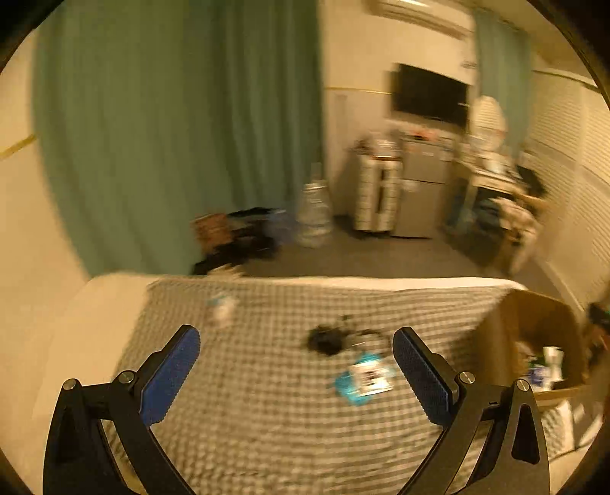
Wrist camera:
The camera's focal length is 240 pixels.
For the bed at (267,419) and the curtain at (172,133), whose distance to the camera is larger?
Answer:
curtain
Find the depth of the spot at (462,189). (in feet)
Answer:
5
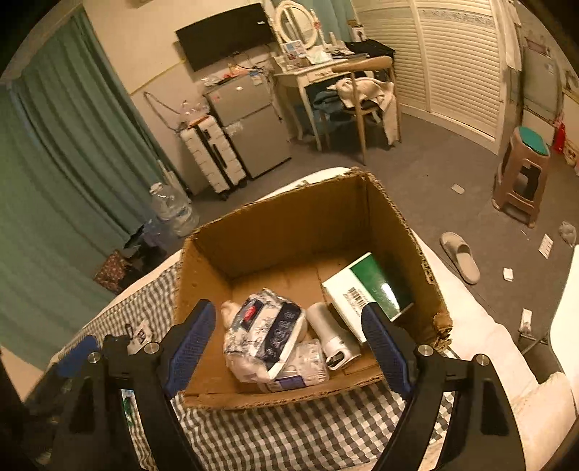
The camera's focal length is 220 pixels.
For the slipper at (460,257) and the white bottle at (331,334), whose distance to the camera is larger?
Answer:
slipper
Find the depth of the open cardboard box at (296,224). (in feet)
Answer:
1
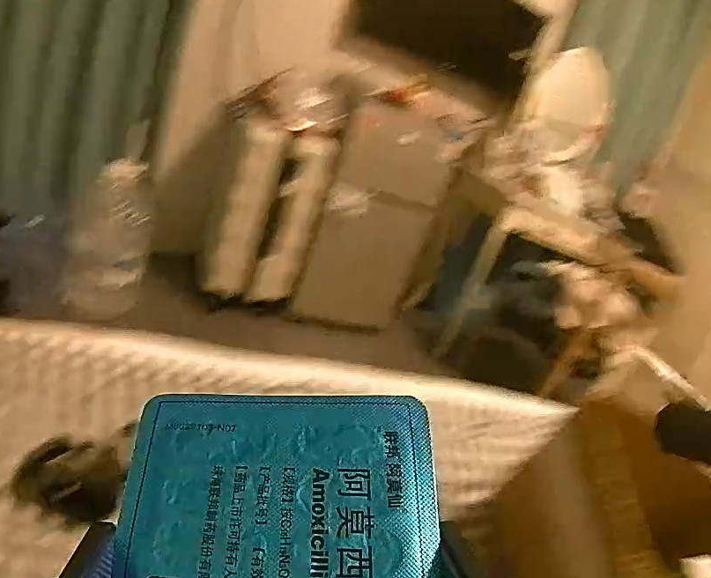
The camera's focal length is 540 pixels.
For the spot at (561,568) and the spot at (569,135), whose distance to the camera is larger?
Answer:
spot at (569,135)
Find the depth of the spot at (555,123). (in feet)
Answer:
7
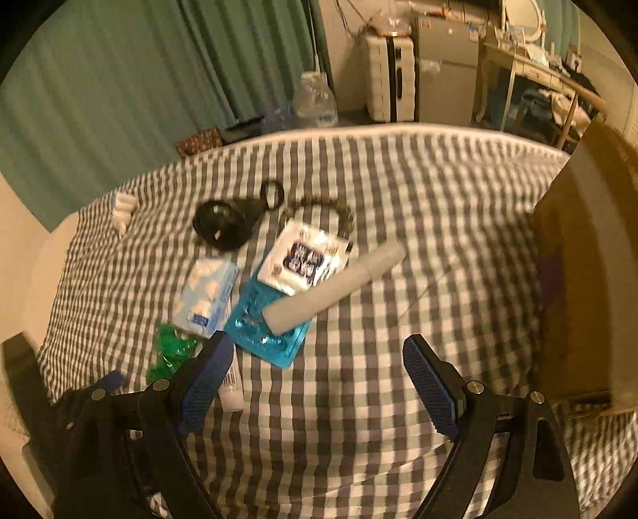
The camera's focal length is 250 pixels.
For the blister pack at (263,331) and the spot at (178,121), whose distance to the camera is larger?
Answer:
spot at (178,121)
